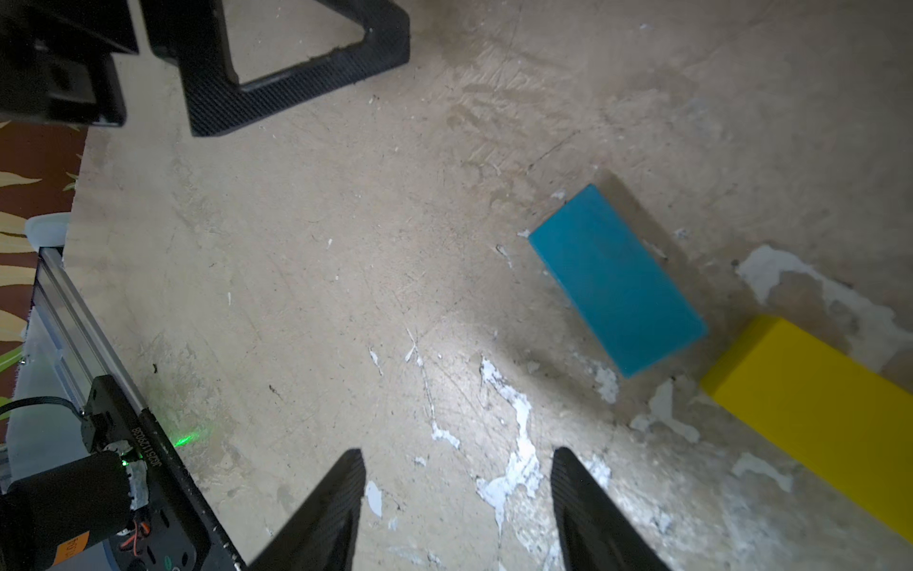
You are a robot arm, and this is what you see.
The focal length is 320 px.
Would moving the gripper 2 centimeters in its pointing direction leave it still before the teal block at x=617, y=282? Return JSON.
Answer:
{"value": true}
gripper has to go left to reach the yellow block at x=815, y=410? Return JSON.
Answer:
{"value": false}
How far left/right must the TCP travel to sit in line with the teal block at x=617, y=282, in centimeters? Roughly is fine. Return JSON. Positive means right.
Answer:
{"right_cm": 6}
